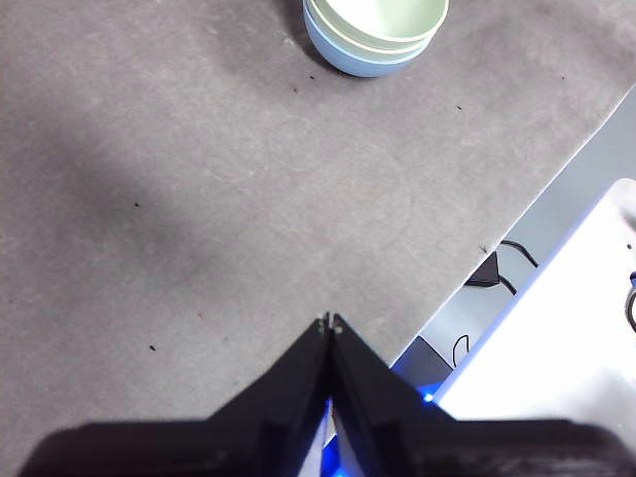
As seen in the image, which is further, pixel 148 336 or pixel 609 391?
pixel 609 391

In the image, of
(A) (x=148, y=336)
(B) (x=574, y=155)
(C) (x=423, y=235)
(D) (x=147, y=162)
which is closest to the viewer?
(A) (x=148, y=336)

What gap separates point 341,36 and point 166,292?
27.4 cm

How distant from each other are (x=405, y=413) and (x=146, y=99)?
1.411 ft

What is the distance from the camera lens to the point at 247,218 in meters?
0.426

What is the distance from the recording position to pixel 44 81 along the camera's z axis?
42.5cm

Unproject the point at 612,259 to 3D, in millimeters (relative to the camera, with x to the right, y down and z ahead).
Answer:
(311, 22, 488)

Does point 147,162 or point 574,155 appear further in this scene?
point 574,155

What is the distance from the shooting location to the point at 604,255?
1.600 feet

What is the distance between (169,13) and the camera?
472 millimetres

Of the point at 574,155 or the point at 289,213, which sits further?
the point at 574,155

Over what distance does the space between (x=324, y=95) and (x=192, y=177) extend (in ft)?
0.529

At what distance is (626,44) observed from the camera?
60.3cm

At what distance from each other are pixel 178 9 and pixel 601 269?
50.9 centimetres

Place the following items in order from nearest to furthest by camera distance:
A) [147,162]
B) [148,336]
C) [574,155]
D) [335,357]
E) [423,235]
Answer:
[335,357] < [148,336] < [147,162] < [423,235] < [574,155]

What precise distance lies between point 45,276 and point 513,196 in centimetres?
44.6

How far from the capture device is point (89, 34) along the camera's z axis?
447 millimetres

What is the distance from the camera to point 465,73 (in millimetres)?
531

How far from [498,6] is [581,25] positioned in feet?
0.389

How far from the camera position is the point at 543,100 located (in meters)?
0.544

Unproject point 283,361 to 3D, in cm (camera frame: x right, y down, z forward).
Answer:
(-0.8, 2.7, 10.1)

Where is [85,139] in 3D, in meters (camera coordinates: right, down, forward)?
(-0.203, -0.087, 0.416)

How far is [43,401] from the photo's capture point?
35.3 cm
